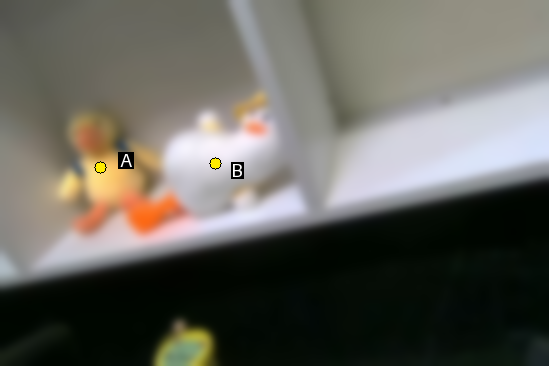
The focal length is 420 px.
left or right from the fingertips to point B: left
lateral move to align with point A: left by 201 mm
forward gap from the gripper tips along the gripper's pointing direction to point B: 246 mm
